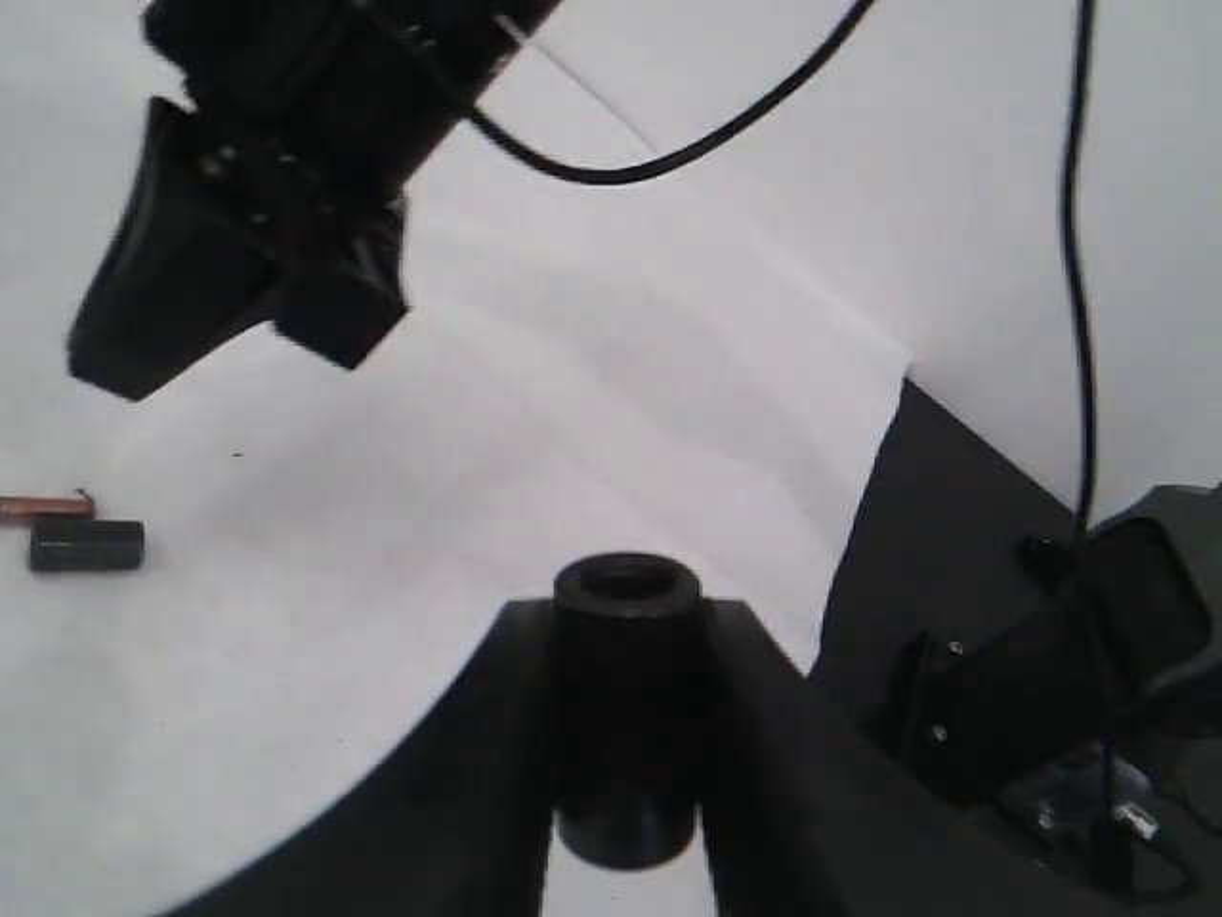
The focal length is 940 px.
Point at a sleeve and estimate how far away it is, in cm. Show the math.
Location: (625, 734)
Opposite edges: (632, 552), (635, 869)
Span in pixels = sqrt((635 - 632)**2 + (869 - 552)**2) = 317 px
True span ~ 3.6 cm
Depth = focal length * true span / span in pixels = 940 * 3.6 / 317 = 10.7 cm
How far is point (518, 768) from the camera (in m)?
0.083
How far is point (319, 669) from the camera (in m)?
0.357
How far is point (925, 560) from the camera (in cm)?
60.9
